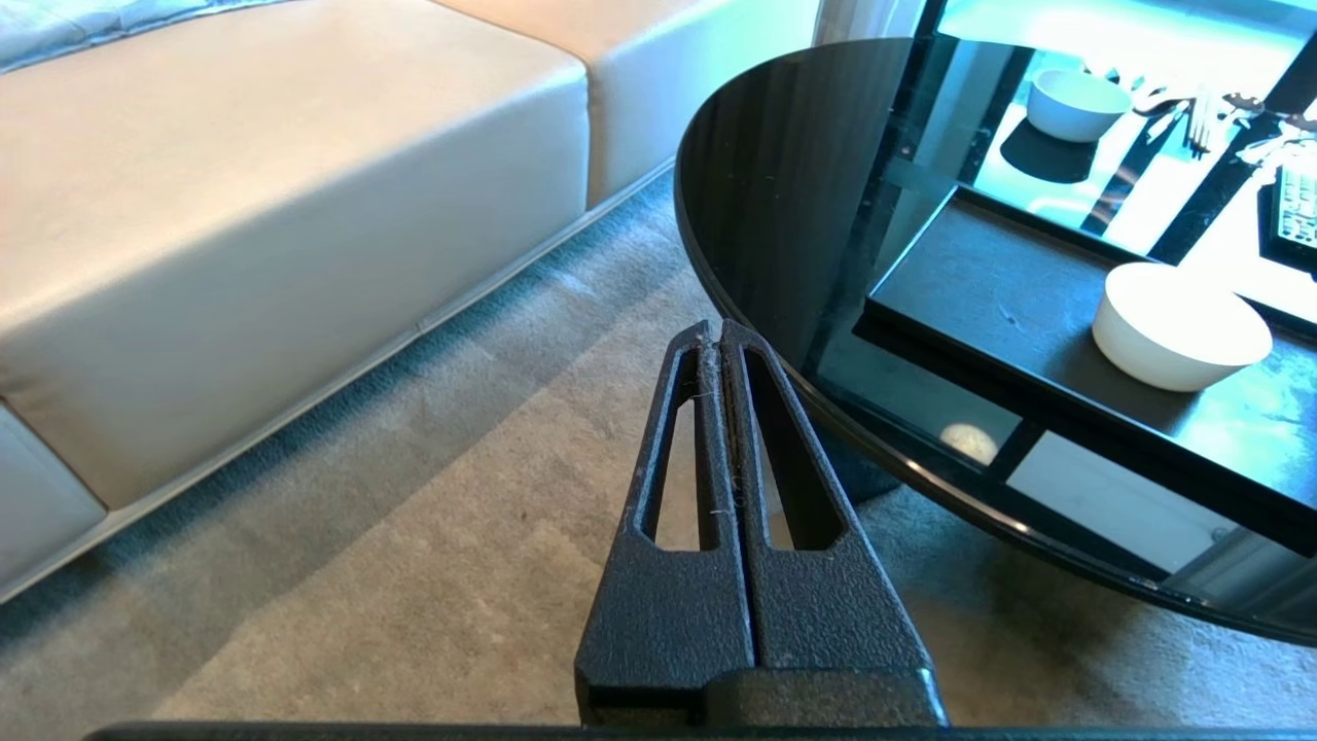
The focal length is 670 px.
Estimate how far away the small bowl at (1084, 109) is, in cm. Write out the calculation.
Real size ≈ 10.4 cm
Endpoints: (1030, 92), (1115, 120)
Apparent size = √((1115 - 1030)² + (120 - 92)²) = 89 px
Depth = focal length · real size / apparent size = 670 · 10.4 / 89 = 78.3 cm
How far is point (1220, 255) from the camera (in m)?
0.69
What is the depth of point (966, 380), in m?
0.53
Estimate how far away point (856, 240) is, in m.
0.65
